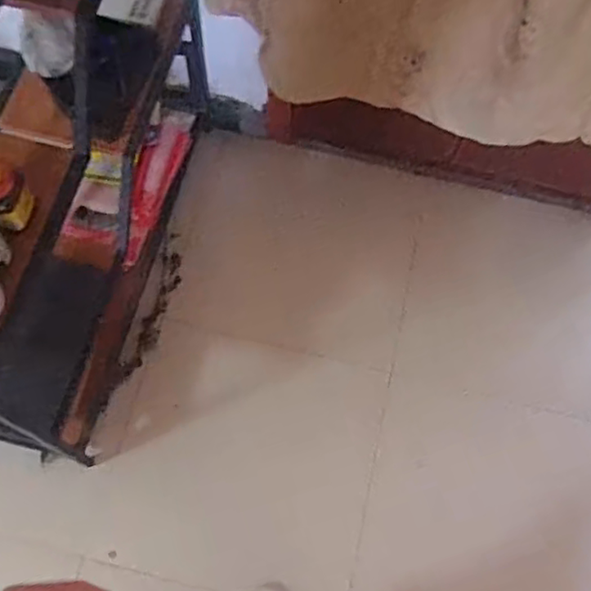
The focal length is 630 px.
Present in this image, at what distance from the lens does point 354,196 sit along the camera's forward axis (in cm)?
167.9

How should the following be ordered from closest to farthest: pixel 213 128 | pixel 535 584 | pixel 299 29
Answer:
pixel 299 29
pixel 535 584
pixel 213 128

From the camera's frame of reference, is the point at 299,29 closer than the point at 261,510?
Yes

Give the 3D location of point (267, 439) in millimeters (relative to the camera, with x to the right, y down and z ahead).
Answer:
(-73, 378, 1612)

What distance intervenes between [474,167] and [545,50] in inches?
22.61

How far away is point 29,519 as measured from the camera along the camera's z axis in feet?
4.431

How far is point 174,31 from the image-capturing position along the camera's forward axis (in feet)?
4.595

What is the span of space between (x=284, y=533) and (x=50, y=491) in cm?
57.6

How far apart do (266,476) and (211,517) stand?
173 millimetres

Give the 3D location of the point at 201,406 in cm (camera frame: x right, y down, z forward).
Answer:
(-24.2, 28.7, 158.6)

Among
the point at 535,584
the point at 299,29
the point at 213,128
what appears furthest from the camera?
the point at 213,128

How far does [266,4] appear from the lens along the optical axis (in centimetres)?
133.2

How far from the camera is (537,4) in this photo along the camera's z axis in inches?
45.73

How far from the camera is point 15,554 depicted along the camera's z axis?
49.40 inches

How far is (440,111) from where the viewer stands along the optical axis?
144.4 centimetres

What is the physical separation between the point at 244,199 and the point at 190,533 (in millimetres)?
857

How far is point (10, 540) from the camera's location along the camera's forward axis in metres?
1.297

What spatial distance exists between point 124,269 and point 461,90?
841 millimetres

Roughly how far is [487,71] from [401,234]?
52.5 cm

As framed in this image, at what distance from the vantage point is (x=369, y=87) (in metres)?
1.434

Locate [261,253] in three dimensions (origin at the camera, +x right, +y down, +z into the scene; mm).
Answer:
(-89, -107, 1666)

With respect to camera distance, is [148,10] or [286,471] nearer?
[148,10]

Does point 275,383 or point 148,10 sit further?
point 275,383
